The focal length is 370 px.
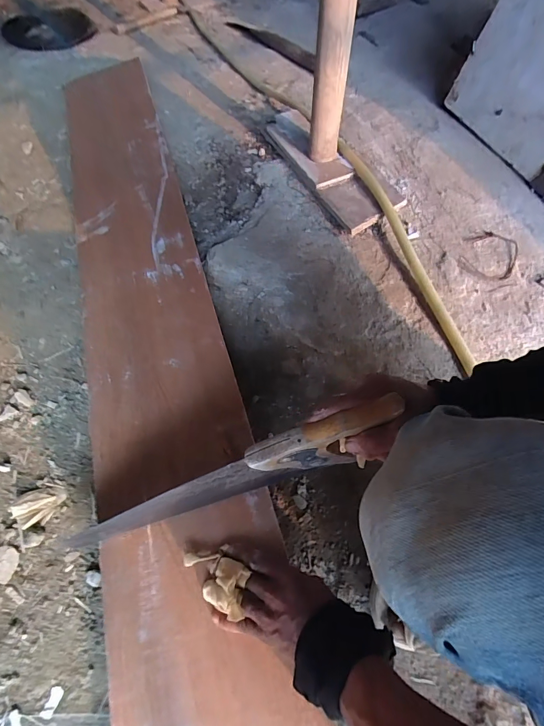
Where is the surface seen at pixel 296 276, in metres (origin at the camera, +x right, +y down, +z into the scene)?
(0.047, -0.163, 0.692)

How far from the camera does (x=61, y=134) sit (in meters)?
1.112

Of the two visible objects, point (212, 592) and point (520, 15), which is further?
point (520, 15)

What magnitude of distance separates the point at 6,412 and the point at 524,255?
40.86 inches

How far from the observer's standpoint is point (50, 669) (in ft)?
1.626

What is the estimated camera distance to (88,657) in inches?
19.58

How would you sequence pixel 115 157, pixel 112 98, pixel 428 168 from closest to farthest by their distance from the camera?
pixel 428 168
pixel 115 157
pixel 112 98

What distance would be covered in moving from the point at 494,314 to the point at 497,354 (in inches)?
3.30

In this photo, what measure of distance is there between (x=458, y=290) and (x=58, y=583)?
2.673 ft

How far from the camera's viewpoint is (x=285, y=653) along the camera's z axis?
0.399m

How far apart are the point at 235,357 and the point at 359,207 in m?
0.409

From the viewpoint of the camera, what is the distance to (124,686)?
1.424ft

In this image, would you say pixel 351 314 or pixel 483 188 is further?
pixel 483 188

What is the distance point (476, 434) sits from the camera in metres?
0.163

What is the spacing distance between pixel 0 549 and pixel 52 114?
4.170 ft

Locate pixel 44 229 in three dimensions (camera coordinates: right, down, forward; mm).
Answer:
(-548, -321, 887)

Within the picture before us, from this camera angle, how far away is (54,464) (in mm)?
627

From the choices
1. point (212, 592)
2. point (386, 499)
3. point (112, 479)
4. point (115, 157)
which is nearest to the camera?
point (386, 499)

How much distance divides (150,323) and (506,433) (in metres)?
0.612

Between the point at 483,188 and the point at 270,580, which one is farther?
the point at 483,188

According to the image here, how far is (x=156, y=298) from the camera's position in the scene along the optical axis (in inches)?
27.75

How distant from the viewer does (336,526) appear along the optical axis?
0.544 metres

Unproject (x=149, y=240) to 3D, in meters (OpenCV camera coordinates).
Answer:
(-0.262, -0.263, 0.788)
